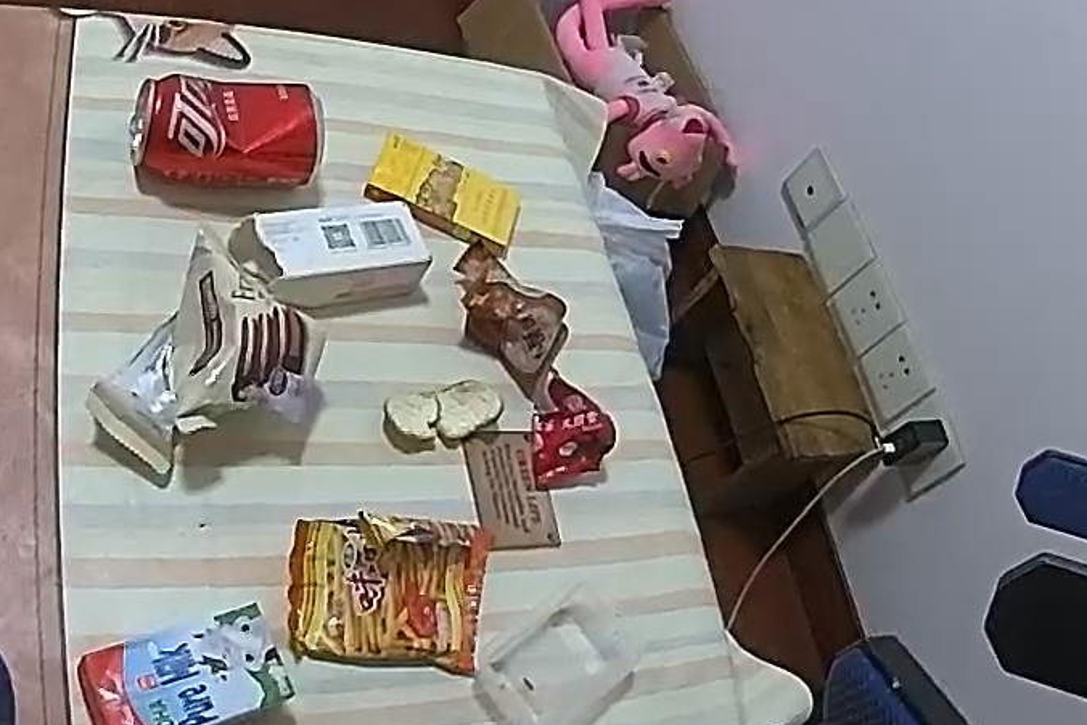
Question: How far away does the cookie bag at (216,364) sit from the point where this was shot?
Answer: 19 in

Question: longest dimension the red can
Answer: 4 in

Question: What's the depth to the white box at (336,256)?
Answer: 22 in

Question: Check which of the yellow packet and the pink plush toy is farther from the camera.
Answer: the pink plush toy

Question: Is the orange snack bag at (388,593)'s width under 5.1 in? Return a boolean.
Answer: true

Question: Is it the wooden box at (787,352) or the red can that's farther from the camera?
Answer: the wooden box

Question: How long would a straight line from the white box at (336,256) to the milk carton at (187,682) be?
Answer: 10 in

